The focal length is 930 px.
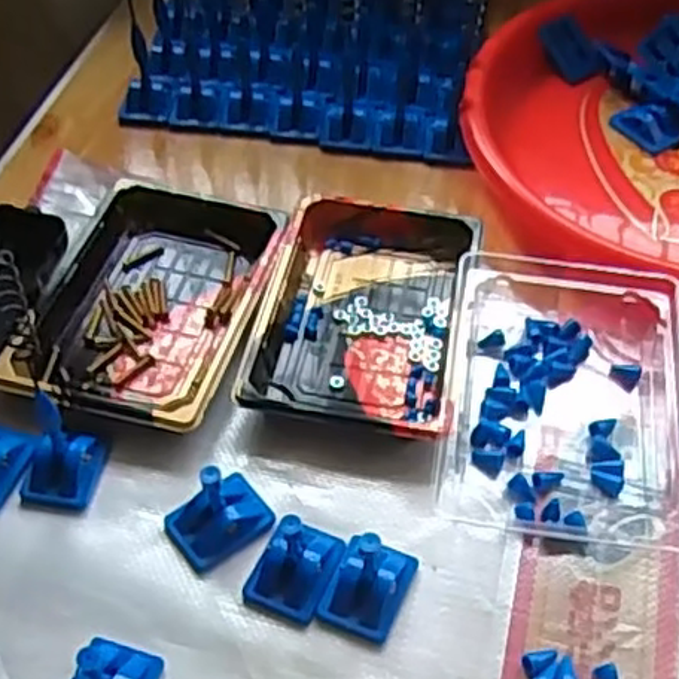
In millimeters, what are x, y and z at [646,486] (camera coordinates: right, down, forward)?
(153, 73, 455)

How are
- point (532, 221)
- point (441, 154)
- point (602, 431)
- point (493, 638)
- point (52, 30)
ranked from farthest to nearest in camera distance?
point (52, 30), point (441, 154), point (532, 221), point (602, 431), point (493, 638)

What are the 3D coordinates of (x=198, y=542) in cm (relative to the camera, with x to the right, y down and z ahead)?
(-6.6, 9.5, 43.4)

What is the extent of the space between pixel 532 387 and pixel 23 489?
0.264 metres

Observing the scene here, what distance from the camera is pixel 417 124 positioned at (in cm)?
63.4

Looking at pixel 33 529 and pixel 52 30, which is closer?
pixel 33 529

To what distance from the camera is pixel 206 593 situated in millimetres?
423

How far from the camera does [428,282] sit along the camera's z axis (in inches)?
21.65

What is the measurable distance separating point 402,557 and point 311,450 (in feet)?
0.270

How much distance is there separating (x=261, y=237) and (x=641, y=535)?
0.269 m

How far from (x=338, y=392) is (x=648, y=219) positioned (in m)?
0.233

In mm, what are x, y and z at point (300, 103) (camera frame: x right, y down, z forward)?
(-26, -160, 645)

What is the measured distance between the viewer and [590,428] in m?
0.480

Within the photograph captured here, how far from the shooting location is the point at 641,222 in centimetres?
57.9

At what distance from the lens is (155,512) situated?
1.491ft

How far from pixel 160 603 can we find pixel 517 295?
0.886 ft

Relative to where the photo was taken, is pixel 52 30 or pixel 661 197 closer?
pixel 661 197

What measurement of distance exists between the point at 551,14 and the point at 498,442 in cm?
36.3

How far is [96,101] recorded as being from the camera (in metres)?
0.667

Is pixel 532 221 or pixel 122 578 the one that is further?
pixel 532 221

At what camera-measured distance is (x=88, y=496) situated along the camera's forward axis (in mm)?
455

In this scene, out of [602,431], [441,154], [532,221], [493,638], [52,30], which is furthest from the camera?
[52,30]

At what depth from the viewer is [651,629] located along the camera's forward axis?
0.409 m
